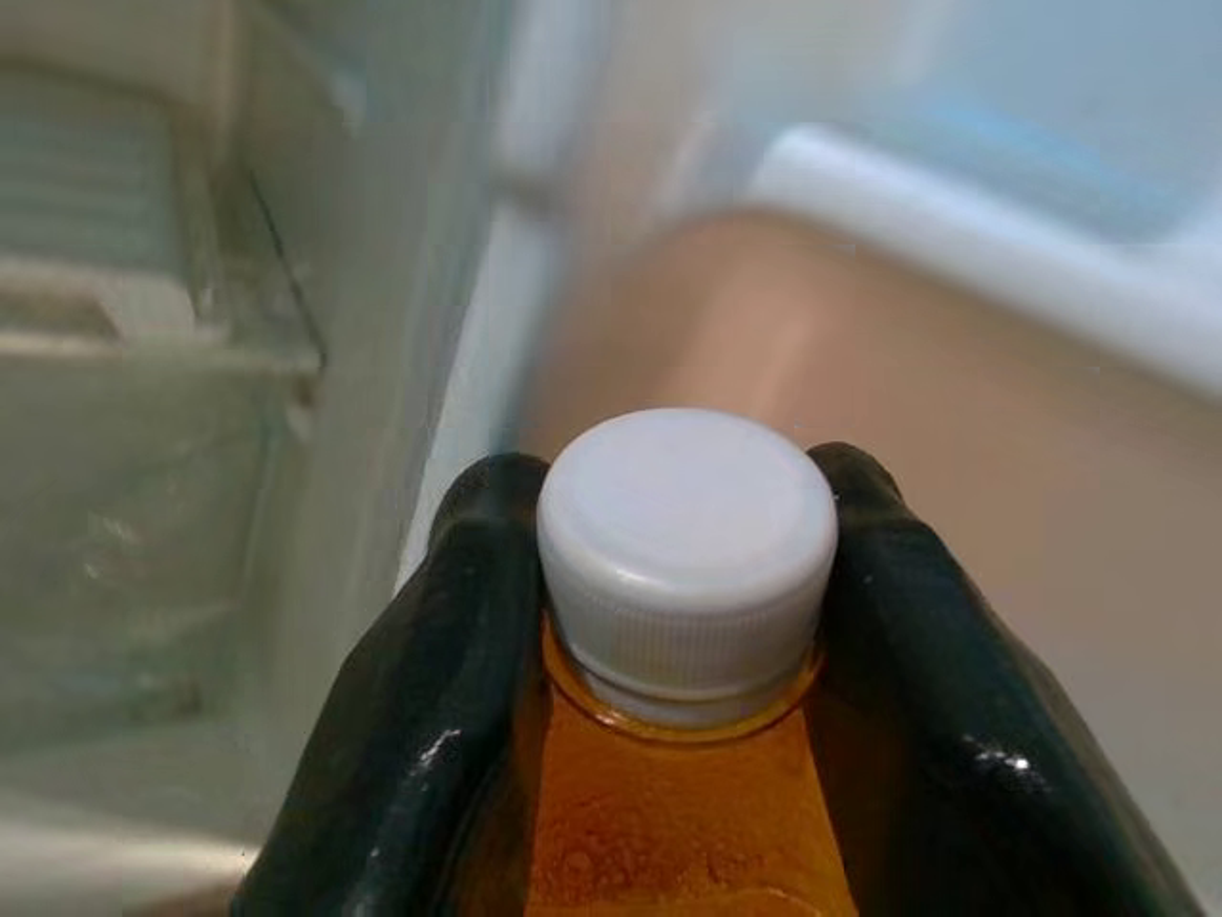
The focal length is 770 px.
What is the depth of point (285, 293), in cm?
28.3
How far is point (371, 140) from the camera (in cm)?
22.1
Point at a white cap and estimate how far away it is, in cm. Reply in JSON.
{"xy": [690, 520], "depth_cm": 7.0}
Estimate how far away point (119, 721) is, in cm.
36.2
